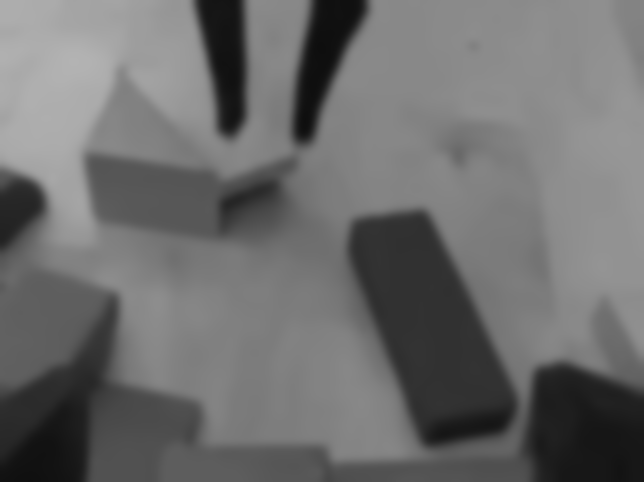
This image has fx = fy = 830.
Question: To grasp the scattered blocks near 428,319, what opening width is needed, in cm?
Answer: 2.7 centimetres

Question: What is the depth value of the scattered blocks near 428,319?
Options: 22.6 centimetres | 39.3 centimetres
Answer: 22.6 centimetres

